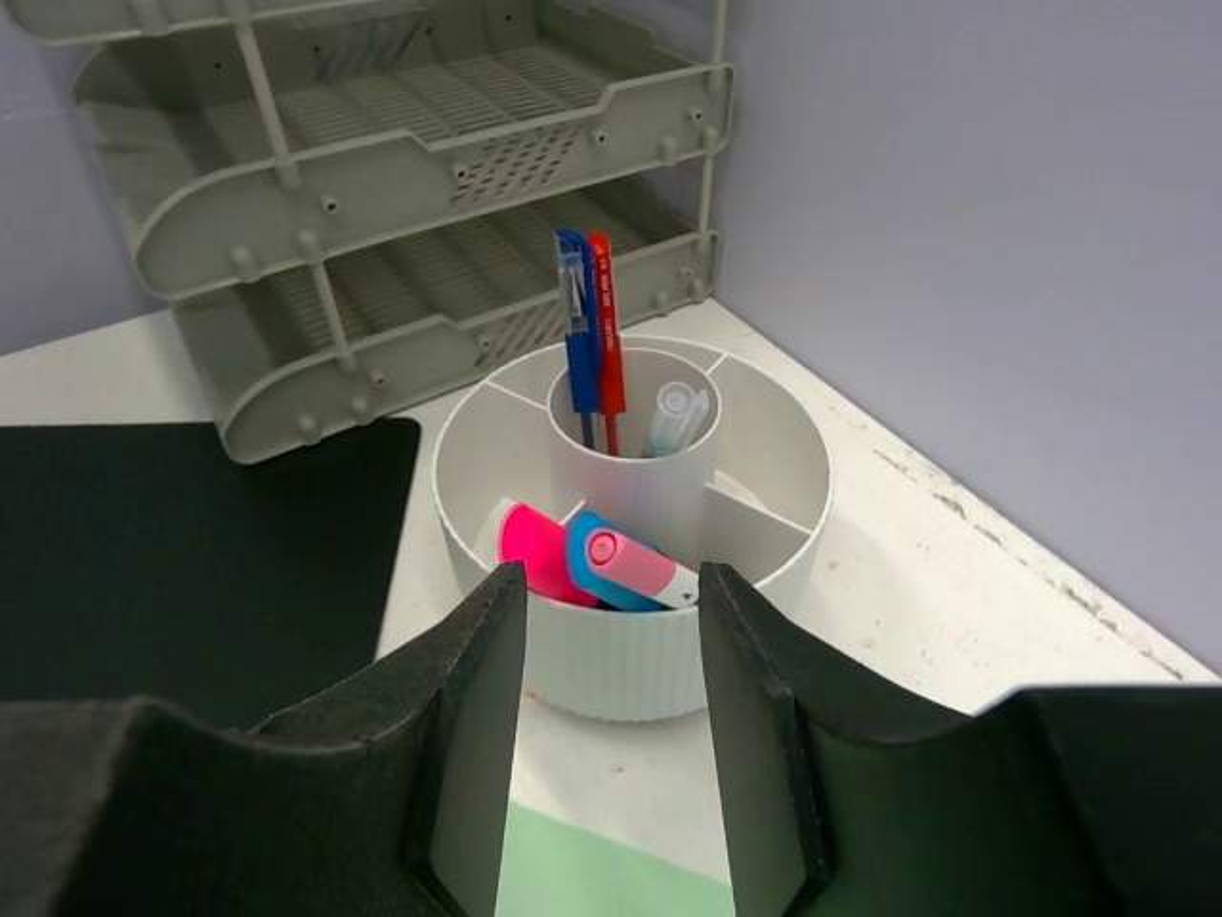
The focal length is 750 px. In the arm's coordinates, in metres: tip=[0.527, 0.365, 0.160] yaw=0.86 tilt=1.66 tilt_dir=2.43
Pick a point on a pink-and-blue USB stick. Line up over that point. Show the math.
Pink-and-blue USB stick: at (621, 558)
Going straight down, the gripper lands at: (604, 877)
Error right in the image ≈ 0.003 m
Error up in the image ≈ 0.044 m
Image right, in the arm's axes = (cos(yaw), sin(yaw)) = (cos(0.86), sin(0.86)) = (0.652, 0.758)
Image up, in the arm's axes = (-sin(yaw), cos(yaw)) = (-0.758, 0.652)
Move = error right * image right + error up * image up = 0.003 * (0.652, 0.758) + 0.044 * (-0.758, 0.652) = (-0.031, 0.031) m
Target = tip + move = (0.527, 0.365) + (-0.031, 0.031) = (0.496, 0.396) m
Distance to move = sqrt((-0.031)^2 + 0.031^2) = 0.044 m
Lined up to begin with (within 0.02 m)? 0.044 >= 0.02, so no
